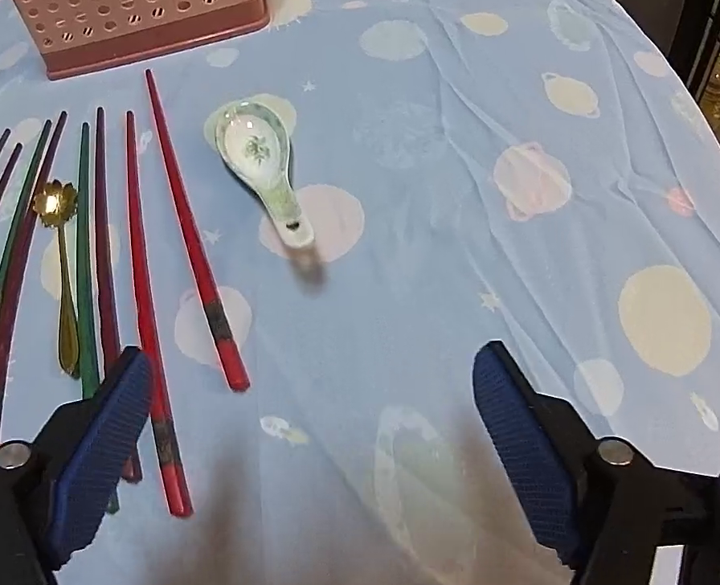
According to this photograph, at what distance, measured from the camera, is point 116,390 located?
0.09 meters

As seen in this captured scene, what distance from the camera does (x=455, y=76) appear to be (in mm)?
273

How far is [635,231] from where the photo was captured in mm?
216

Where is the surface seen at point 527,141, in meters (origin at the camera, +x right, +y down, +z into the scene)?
(0.090, -0.077, 0.246)

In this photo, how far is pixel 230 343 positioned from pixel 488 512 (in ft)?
0.39

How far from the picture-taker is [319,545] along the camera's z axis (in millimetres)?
160

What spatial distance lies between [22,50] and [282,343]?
385mm

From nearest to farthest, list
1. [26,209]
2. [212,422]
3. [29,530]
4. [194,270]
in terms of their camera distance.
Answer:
[29,530], [212,422], [194,270], [26,209]

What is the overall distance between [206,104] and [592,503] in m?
0.28

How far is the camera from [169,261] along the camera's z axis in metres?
0.22

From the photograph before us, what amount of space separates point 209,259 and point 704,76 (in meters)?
1.19

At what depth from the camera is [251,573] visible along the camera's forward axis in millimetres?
155

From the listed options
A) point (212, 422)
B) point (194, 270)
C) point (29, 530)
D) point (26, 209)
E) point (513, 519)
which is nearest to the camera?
point (29, 530)

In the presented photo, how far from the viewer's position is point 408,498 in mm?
167

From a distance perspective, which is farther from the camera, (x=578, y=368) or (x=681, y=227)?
(x=681, y=227)

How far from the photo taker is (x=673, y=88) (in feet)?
0.87

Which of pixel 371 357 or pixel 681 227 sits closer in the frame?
pixel 371 357

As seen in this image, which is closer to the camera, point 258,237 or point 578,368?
point 578,368

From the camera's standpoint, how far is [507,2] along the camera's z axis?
31.9 cm

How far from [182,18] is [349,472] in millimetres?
305

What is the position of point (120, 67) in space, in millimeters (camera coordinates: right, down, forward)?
(-175, -162, 308)

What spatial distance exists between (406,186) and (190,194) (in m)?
0.11

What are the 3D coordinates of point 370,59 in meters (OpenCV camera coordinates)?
(0.008, -0.144, 0.287)
